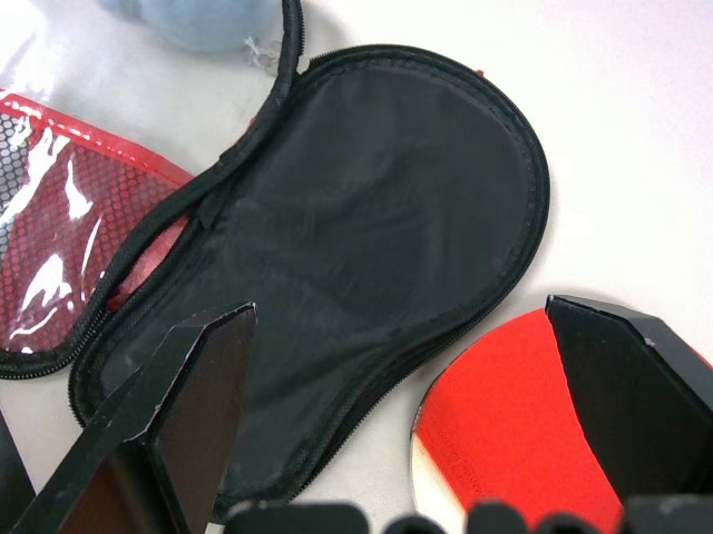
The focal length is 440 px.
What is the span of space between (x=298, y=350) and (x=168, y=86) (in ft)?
0.589

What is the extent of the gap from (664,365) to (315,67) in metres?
0.238

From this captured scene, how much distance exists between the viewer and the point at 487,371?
0.656ft

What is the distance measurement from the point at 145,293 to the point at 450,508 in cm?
16.6

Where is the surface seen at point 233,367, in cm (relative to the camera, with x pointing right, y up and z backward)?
(-2.3, -2.0, -8.5)

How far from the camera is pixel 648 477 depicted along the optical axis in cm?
6.9

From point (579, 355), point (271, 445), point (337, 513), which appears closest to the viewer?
point (337, 513)

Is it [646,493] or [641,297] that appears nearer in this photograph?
[646,493]

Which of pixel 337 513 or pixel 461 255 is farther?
pixel 461 255

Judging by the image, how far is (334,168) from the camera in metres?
0.235

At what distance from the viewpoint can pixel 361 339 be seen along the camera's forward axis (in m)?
0.208

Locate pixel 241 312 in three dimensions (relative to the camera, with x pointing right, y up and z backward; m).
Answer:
(-0.023, -0.009, -0.092)

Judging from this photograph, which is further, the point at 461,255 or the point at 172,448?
the point at 461,255

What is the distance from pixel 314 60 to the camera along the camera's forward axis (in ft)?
0.824

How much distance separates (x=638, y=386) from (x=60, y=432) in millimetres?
220

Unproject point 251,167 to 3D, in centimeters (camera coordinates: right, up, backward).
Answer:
(-5.3, 5.3, -23.3)

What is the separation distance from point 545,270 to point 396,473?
0.119 m

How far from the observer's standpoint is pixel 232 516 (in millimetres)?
51

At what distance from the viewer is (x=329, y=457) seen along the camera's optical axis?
18.9cm

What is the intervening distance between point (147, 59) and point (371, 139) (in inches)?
5.77

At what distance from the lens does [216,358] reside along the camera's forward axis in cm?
7.6

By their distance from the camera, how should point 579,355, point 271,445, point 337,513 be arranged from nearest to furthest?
point 337,513 → point 579,355 → point 271,445

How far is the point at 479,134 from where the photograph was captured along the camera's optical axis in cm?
24.4
